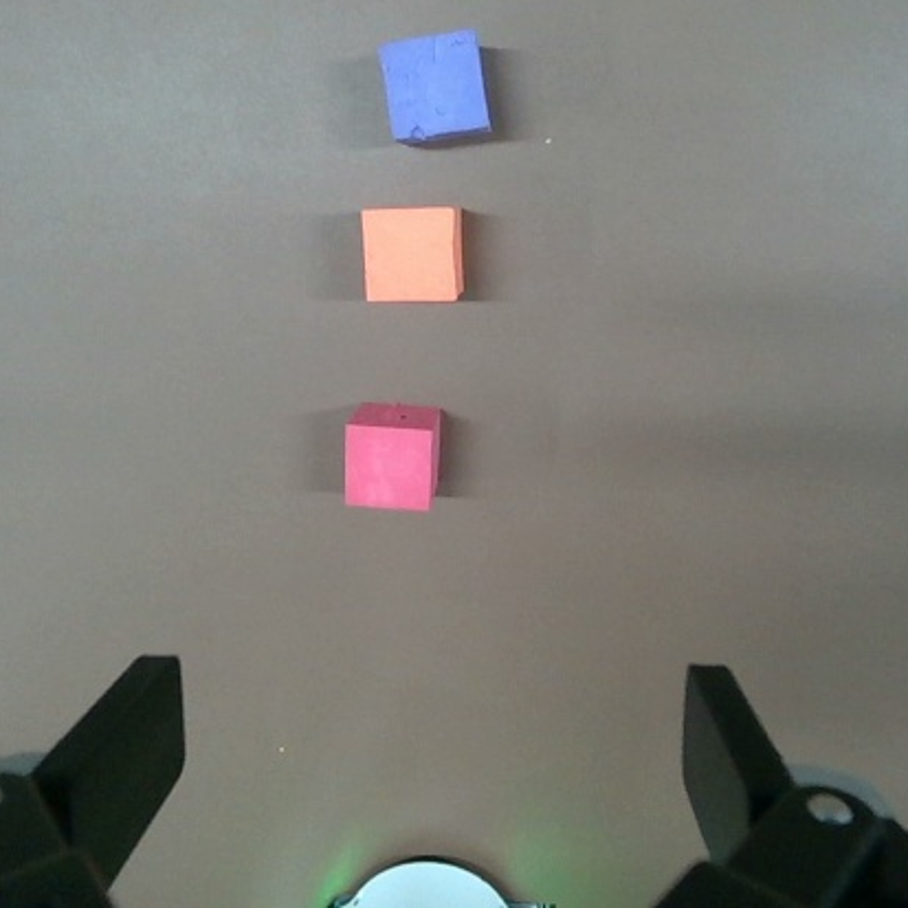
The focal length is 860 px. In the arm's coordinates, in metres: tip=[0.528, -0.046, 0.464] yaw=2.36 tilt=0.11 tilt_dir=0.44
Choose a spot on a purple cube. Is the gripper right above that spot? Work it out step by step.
Purple cube: pixel (434, 84)
Spot straight below the gripper: (497, 355)
Gap right in the image ≈ -0.034 m
Gap up in the image ≈ 0.180 m
Image right, in the arm's axes = (cos(yaw), sin(yaw)) = (cos(2.36), sin(2.36)) = (-0.710, 0.704)
Image up, in the arm's axes = (-sin(yaw), cos(yaw)) = (-0.704, -0.710)
Move = gap right * image right + gap up * image up = -0.034 * (-0.710, 0.704) + 0.180 * (-0.704, -0.710) = (-0.103, -0.152) m
Goal = tip + move = (0.528, -0.046) + (-0.103, -0.152) = (0.425, -0.198) m
Distance to move = sqrt((-0.103)^2 + (-0.152)^2) = 0.184 m
Lined up (within 0.02 m)? 0.184 >= 0.02, so no
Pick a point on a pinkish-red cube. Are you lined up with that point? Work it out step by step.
Pinkish-red cube: pixel (390, 440)
Spot straight below the gripper: (497, 355)
Gap right in the image ≈ -0.073 m
Gap up in the image ≈ -0.050 m
Image right, in the arm's axes = (cos(yaw), sin(yaw)) = (cos(2.36), sin(2.36)) = (-0.710, 0.704)
Image up, in the arm's axes = (-sin(yaw), cos(yaw)) = (-0.704, -0.710)
Move = gap right * image right + gap up * image up = -0.073 * (-0.710, 0.704) + (-0.050) * (-0.704, -0.710) = (0.087, -0.016) m
Goal = tip + move = (0.528, -0.046) + (0.087, -0.016) = (0.615, -0.062) m
Distance to move = sqrt(0.087^2 + (-0.016)^2) = 0.088 m
Lined up (within 0.02 m)? 0.088 >= 0.02, so no
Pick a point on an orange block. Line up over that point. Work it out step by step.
Orange block: pixel (410, 242)
Spot straight below the gripper: (497, 355)
Gap right in the image ≈ -0.053 m
Gap up in the image ≈ 0.083 m
Image right, in the arm's axes = (cos(yaw), sin(yaw)) = (cos(2.36), sin(2.36)) = (-0.710, 0.704)
Image up, in the arm's axes = (-sin(yaw), cos(yaw)) = (-0.704, -0.710)
Move = gap right * image right + gap up * image up = -0.053 * (-0.710, 0.704) + 0.083 * (-0.704, -0.710) = (-0.021, -0.096) m
Goal = tip + move = (0.528, -0.046) + (-0.021, -0.096) = (0.507, -0.142) m
Distance to move = sqrt((-0.021)^2 + (-0.096)^2) = 0.098 m
Lined up before moving (within 0.02 m)? 0.098 >= 0.02, so no
